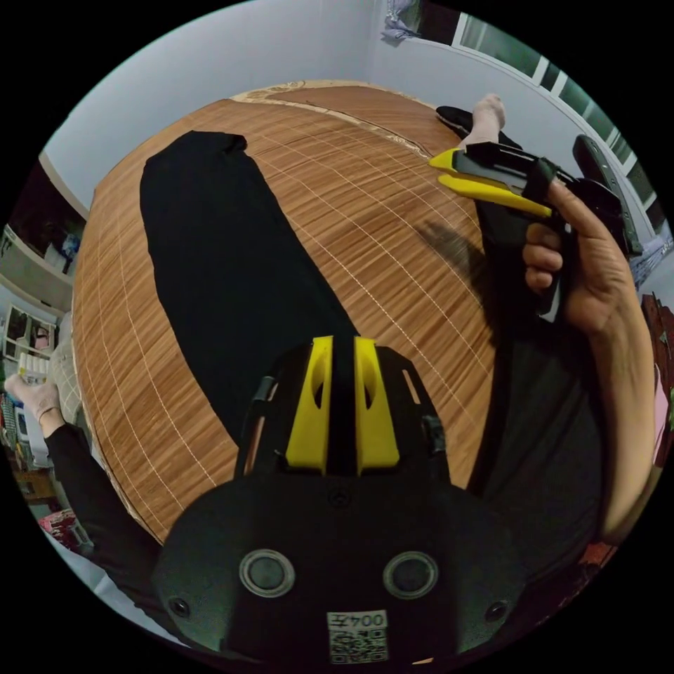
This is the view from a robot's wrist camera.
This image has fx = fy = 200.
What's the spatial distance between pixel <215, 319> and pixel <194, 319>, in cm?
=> about 3.4 cm
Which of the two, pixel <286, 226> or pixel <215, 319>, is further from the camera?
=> pixel <286, 226>
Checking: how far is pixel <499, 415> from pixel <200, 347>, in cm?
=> about 42.3 cm
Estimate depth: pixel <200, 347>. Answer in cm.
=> about 21.4 cm
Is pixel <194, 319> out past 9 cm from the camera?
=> yes
